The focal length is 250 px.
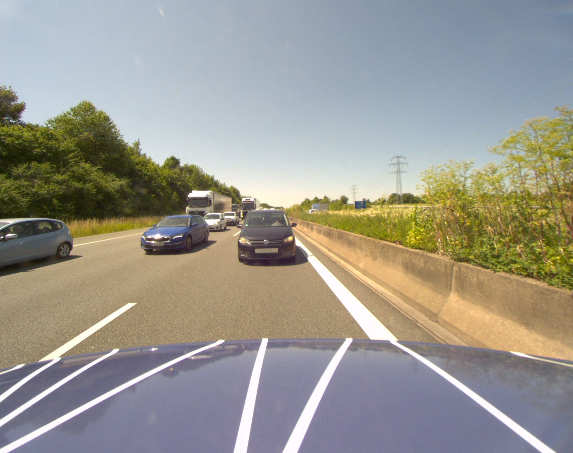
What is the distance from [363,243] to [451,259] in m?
3.23

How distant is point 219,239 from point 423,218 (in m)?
11.6

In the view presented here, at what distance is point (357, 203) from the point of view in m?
65.8

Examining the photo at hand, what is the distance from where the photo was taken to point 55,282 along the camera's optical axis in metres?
5.85

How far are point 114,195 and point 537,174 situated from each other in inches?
1202

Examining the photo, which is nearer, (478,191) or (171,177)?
(478,191)

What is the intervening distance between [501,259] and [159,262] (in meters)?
8.68

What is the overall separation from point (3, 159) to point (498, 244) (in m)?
29.3

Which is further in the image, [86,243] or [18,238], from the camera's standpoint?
[86,243]

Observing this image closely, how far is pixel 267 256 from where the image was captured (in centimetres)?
688

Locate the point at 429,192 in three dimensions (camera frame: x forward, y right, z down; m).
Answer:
(4.24, 2.29, -0.56)

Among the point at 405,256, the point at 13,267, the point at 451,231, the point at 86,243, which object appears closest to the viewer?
the point at 451,231

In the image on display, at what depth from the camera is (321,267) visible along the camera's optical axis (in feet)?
24.2

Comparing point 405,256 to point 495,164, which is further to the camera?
point 405,256

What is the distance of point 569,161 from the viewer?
264cm

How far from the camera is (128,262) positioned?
8.34 meters

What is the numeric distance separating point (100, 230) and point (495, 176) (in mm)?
23185

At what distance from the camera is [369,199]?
65.4 metres

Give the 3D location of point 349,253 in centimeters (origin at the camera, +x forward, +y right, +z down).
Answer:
(769, 184, 80)

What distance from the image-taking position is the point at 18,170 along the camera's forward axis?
1653 centimetres

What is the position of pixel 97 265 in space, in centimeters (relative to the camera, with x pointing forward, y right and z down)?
(782, -633, 129)

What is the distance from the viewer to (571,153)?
2749 millimetres

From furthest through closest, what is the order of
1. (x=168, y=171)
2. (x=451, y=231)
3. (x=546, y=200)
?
(x=168, y=171), (x=451, y=231), (x=546, y=200)
